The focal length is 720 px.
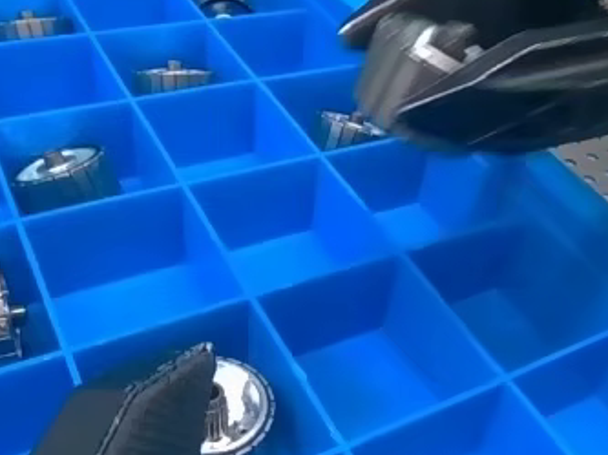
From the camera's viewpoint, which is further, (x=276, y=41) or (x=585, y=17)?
(x=276, y=41)

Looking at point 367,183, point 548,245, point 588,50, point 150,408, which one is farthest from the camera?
point 367,183

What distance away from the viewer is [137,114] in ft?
0.920

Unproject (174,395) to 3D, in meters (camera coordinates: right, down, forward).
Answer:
(-0.016, 0.021, 0.090)

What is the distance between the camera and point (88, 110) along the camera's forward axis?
28.1 cm

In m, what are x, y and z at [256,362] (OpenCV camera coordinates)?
(-0.014, 0.041, 0.215)

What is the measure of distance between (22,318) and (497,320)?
0.158 metres

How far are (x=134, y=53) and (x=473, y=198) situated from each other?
0.540 feet

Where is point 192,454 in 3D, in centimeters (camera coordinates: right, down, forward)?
(-1.5, 3.0, 9.4)

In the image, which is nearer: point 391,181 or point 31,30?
point 391,181

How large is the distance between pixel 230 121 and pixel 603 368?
0.177m

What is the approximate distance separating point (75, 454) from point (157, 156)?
0.204 metres

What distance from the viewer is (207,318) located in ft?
0.688

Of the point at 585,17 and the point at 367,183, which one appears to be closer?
the point at 585,17

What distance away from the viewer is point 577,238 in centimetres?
22.9

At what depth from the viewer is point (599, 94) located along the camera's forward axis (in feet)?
0.515

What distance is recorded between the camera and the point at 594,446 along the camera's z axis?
21.4 centimetres

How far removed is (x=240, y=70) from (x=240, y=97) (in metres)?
0.021

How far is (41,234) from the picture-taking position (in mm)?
234

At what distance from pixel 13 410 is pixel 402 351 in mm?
120

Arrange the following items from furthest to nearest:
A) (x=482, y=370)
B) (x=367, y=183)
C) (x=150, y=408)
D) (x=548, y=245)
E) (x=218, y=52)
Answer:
(x=218, y=52) → (x=367, y=183) → (x=548, y=245) → (x=482, y=370) → (x=150, y=408)

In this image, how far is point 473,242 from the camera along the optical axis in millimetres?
248

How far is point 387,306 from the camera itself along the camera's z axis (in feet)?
0.791
